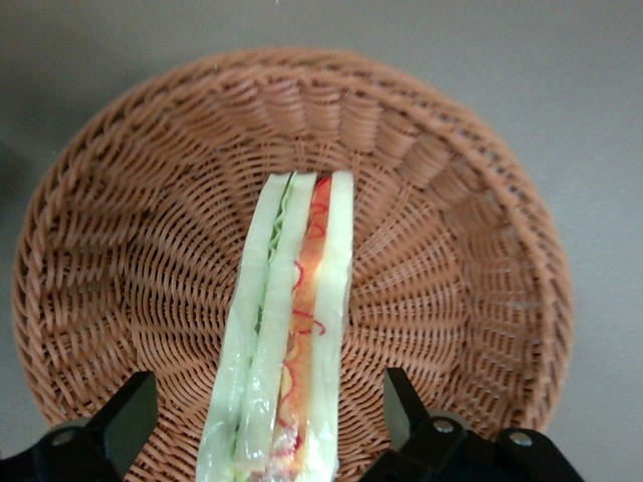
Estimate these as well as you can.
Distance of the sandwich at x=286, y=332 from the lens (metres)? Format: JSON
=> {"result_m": 0.156}
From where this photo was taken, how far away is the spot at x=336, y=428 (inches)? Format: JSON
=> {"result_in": 6.0}
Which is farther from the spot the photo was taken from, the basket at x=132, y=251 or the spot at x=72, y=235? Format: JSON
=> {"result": "basket at x=132, y=251"}
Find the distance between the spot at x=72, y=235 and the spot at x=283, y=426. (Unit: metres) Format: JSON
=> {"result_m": 0.157}
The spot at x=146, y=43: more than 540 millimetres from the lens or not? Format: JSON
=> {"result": false}
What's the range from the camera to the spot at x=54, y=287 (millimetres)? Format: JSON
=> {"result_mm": 214}
